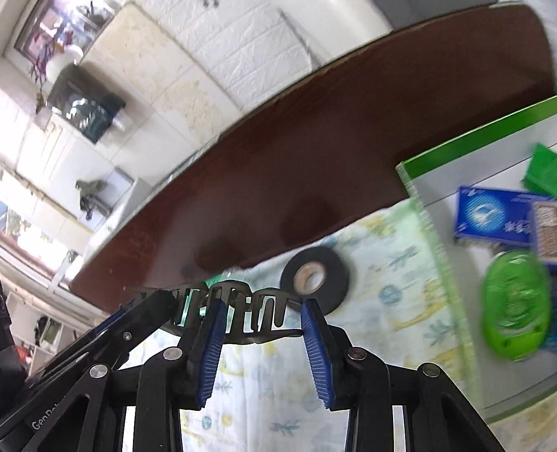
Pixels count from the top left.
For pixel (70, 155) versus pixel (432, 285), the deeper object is pixel (70, 155).
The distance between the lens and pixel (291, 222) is 26 cm.
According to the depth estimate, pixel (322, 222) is 26 cm from the camera.
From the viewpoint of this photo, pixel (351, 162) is 21 cm away.
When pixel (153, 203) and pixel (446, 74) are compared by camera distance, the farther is pixel (153, 203).
